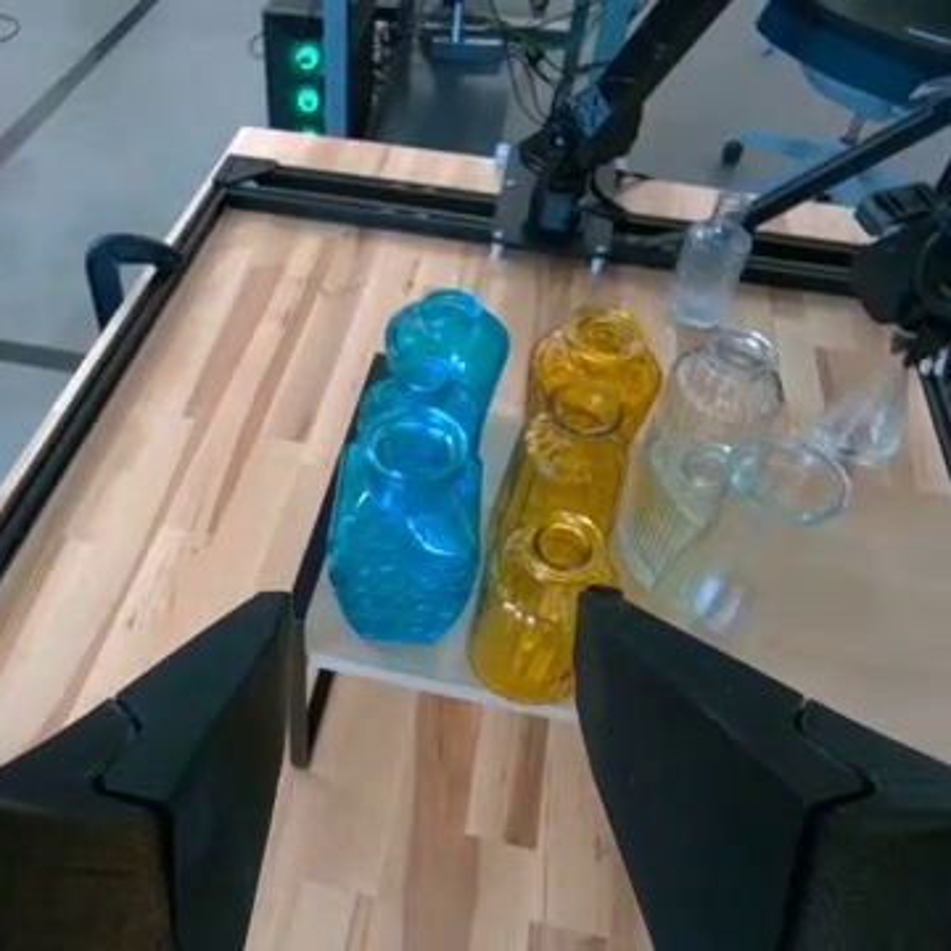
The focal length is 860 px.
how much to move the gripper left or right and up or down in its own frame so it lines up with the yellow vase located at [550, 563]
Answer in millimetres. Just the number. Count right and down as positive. 75, 116
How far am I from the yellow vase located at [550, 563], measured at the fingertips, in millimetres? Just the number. 300
